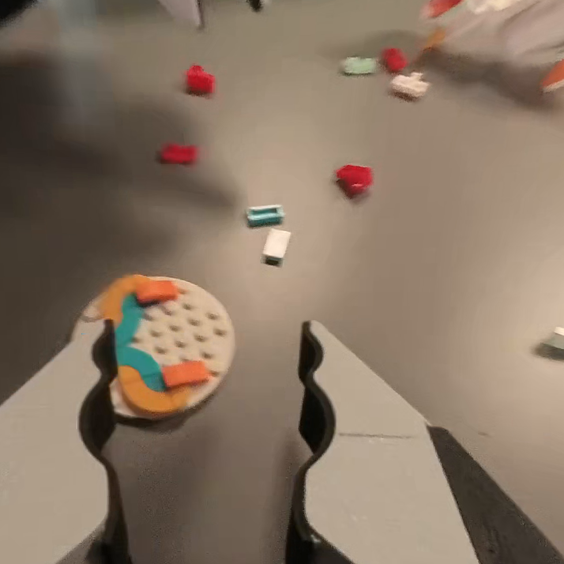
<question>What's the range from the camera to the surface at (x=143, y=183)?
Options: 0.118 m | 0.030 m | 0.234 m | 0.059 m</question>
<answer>0.234 m</answer>
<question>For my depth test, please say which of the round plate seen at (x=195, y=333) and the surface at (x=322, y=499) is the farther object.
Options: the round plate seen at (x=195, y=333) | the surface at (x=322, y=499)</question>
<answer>the round plate seen at (x=195, y=333)</answer>
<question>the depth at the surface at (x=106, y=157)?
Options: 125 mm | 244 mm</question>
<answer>244 mm</answer>
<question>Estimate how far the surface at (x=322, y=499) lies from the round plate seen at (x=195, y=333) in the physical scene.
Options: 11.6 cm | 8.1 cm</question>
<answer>11.6 cm</answer>
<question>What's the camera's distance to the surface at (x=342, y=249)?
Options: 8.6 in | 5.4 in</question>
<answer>8.6 in</answer>
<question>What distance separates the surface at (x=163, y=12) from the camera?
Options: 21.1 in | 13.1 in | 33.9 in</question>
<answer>13.1 in</answer>
